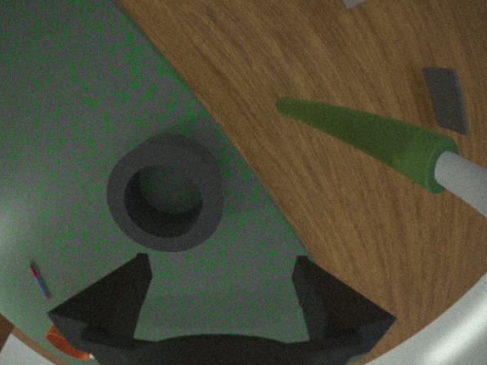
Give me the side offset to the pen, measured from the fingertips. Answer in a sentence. The arm's lateral step to align the jaws with the pen is 355 millimetres left.
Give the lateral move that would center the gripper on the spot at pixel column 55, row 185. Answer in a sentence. The left/right gap between the gripper fingers and the spot at pixel column 55, row 185 measures 220 millimetres left.
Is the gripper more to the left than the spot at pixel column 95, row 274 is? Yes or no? no
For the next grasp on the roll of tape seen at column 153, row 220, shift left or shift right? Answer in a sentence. The lateral correction needed for the roll of tape seen at column 153, row 220 is to the left.
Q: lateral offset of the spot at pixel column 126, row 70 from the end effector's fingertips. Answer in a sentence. Laterally, the spot at pixel column 126, row 70 lies away from the gripper tips by 97 millimetres left.
